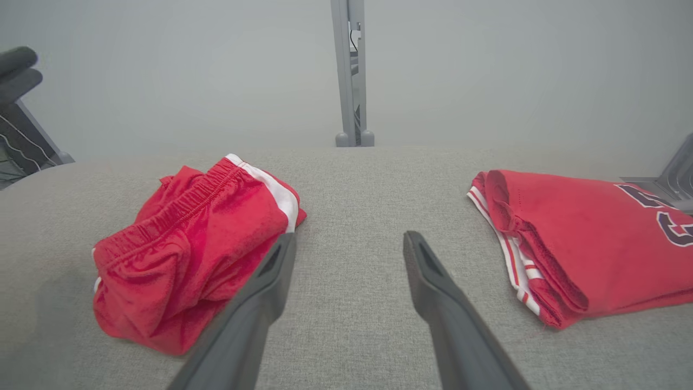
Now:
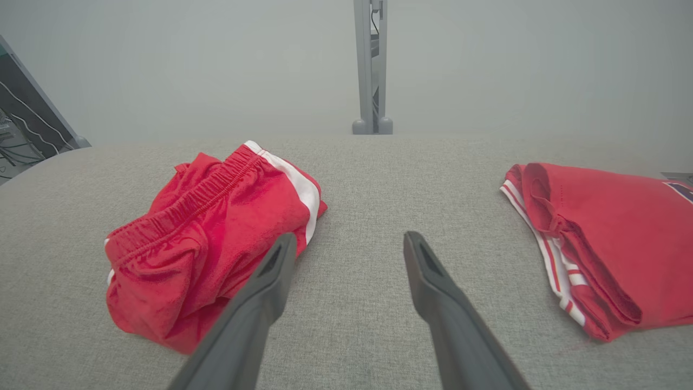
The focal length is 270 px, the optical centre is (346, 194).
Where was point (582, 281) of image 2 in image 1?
[538, 275]
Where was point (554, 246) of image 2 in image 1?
[513, 244]
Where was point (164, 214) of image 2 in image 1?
[150, 222]
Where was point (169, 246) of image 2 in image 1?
[154, 251]
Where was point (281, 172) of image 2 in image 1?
[261, 182]
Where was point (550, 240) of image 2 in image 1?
[510, 240]
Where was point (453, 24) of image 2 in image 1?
[427, 43]
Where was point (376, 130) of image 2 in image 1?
[358, 143]
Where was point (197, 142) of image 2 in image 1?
[181, 157]
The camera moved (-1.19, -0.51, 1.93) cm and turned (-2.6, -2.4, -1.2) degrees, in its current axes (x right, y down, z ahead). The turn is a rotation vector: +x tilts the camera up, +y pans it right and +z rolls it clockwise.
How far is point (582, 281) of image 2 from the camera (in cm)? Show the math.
Match in image 1: (538, 275)
Lens distortion: too large to triangulate
Depth: about 20.0 cm
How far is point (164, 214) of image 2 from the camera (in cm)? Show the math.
Match in image 1: (150, 222)
Lens distortion: small
Without the rotation = (150, 222) rotated by (2.6, 2.4, 1.2) degrees = (167, 205)
Parallax in y = 205 - 214 = -9 px, too small to triangulate
Depth: about 16.7 cm
